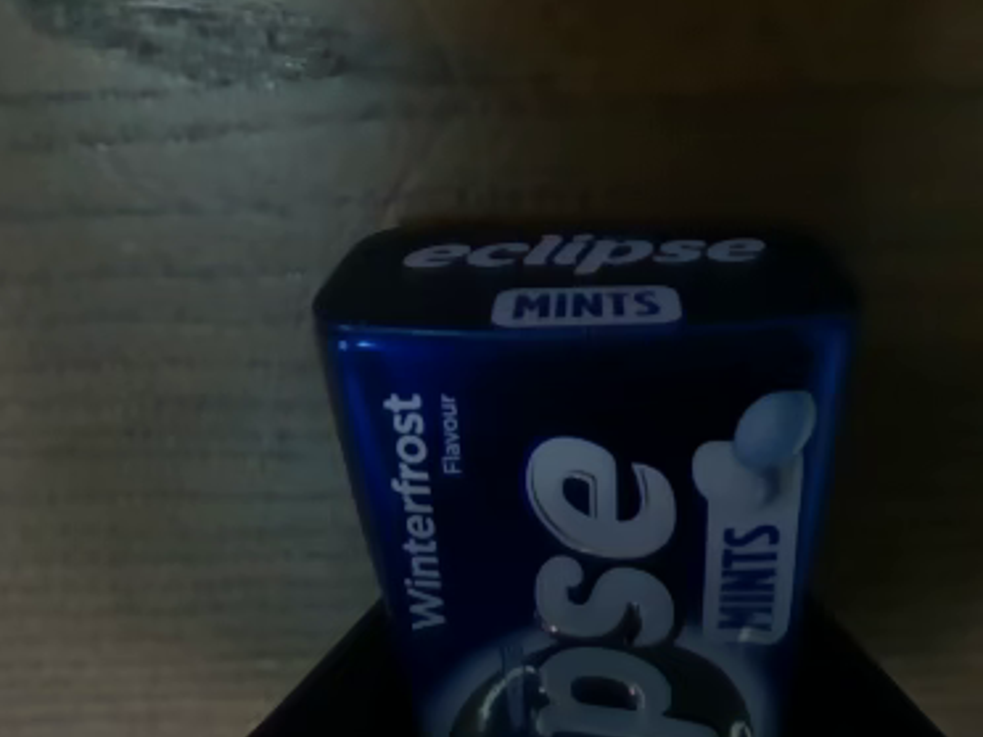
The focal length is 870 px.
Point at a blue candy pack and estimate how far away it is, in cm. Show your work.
Position in the image: (590, 373)
Opposite edges: (360, 509), (820, 509)
Span in the image = 820 - 360 = 460 px
Physical span ≈ 3.5 cm
Distance from the camera = focal length * physical span / span in the image = 870 * 3.5 / 460 = 6.6 cm
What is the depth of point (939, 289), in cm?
8.6
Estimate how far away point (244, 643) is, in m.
0.102
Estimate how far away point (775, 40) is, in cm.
7.6
